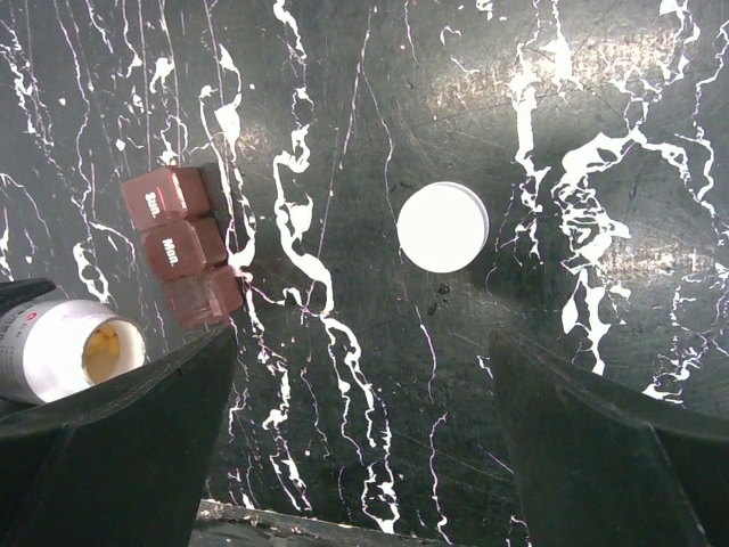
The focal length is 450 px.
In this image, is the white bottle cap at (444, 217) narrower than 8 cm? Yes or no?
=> Yes.
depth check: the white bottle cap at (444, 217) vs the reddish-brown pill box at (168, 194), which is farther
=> The reddish-brown pill box.
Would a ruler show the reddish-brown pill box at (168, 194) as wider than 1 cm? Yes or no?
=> Yes.
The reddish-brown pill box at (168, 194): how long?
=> 4.3 cm.
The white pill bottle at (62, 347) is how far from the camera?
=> 18.9 cm.
